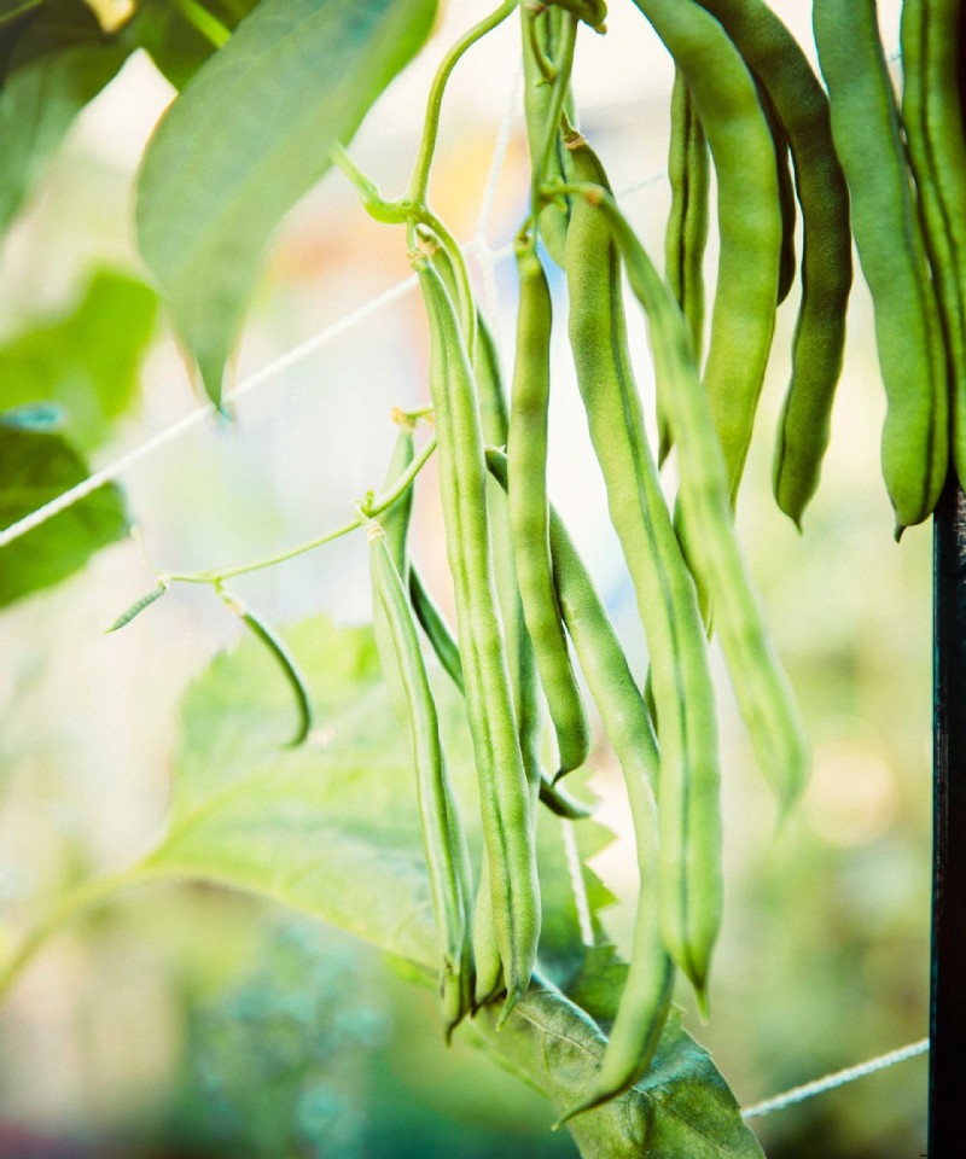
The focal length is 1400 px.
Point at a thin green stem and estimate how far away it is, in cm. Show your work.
Position in the image: (323, 539)
Endpoints: (173, 582), (434, 449)
Span in the image = sqrt((434 - 173)^2 + (582 - 449)^2) = 293 px
True span: about 6.8 cm
Distance from the camera = focal length * true span / span in the image = 1400 * 6.8 / 293 = 32.5 cm
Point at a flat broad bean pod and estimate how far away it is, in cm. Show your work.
Position in the image: (651, 589)
Endpoints: (578, 137), (705, 988)
Span in the image = sqrt((705 - 578)^2 + (988 - 137)^2) = 860 px
True span: about 16.5 cm
Distance from the camera = focal length * true span / span in the image = 1400 * 16.5 / 860 = 26.9 cm
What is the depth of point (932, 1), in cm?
28.6
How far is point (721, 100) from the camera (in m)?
0.28
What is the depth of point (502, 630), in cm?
30.8
